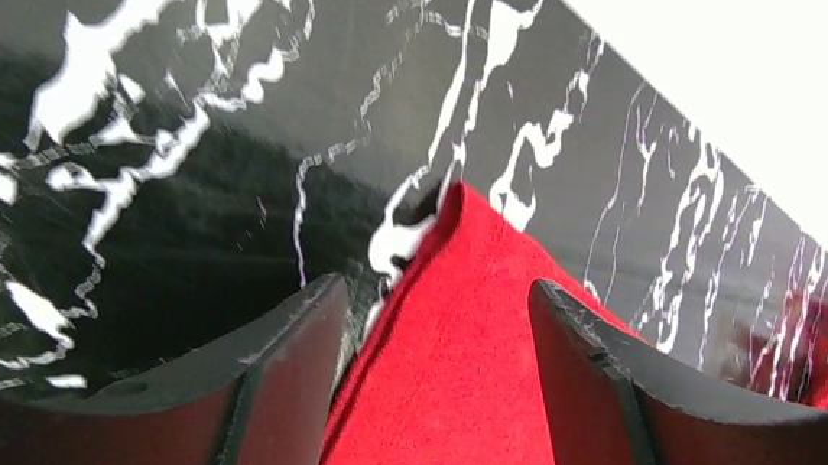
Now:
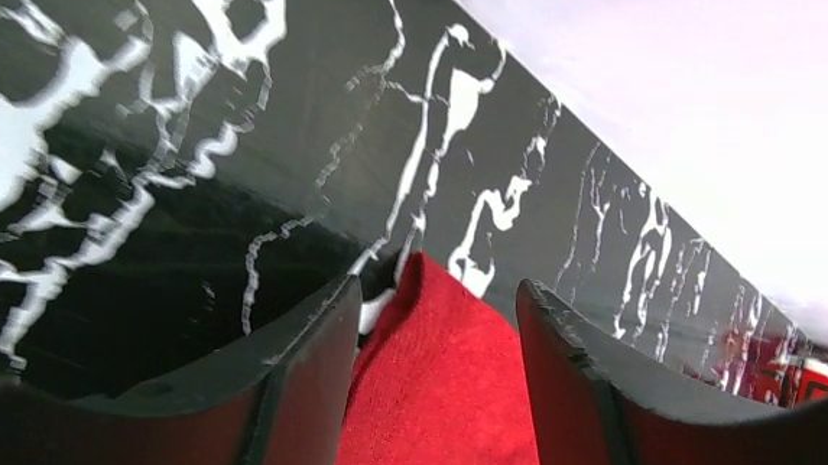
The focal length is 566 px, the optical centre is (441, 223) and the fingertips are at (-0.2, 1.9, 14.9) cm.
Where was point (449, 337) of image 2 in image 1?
[491, 266]
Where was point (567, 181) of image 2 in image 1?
[610, 120]
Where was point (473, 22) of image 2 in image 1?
out of view
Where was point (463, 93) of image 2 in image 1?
[501, 28]
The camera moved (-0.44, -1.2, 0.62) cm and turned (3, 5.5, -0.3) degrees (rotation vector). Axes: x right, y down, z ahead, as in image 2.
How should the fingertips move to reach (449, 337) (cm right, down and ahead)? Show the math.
Same point in image 1: (491, 266)
Lens distortion: small
Without the rotation = (491, 266) rotated by (-3, -5.5, 0.3) degrees = (436, 296)
Parallax in y = 296 − 337 = -41 px
Pixels from centre = 296 − 223 = 73 px
Depth = (focal length × move down − pixels from centre × move ahead) ÷ parallax = (566 × (-1.2) − 73 × 0.62) ÷ (-41) = (-679.2 − 45.26) ÷ (-41) = -724.46 ÷ (-41) = 17.7 cm
Right of the camera = (x − centre x) × depth ÷ focal length = (449 − 441) × 17.7 ÷ 566 = 0.3 cm
Down from the camera = (y − centre y) × depth ÷ focal length = (337 − 223) × 17.7 ÷ 566 = 3.6 cm
From the fingertips = (right, down, depth) − fingertips = (0.3, 3.6, 17.7) − (-0.2, 1.9, 14.9) = (0.5, 1.7, 2.8) cm
Between the fingers? no
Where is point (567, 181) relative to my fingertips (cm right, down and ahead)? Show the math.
Same point in image 1: (610, 120)
Lens distortion: small
Without the rotation = (610, 120) rotated by (-3, -5.5, 0.3) degrees = (552, 153)
Parallax in y = 153 − 181 = -28 px
Pixels from centre = 153 − 223 = -70 px
Depth = (focal length × move down − pixels from centre × move ahead) ÷ parallax = (566 × (-1.2) − (-70) × 0.62) ÷ (-28) = (-679.2 − (-43.4)) ÷ (-28) = -635.8 ÷ (-28) = 22.7 cm
Right of the camera = (x − centre x) × depth ÷ focal length = (567 − 441) × 22.7 ÷ 566 = 5.1 cm
Down from the camera = (y − centre y) × depth ÷ focal length = (181 − 223) × 22.7 ÷ 566 = -1.7 cm
From the fingertips = (right, down, depth) − fingertips = (5.1, -1.7, 22.7) − (-0.2, 1.9, 14.9) = (5.3, -3.6, 7.8) cm
Between the fingers? no
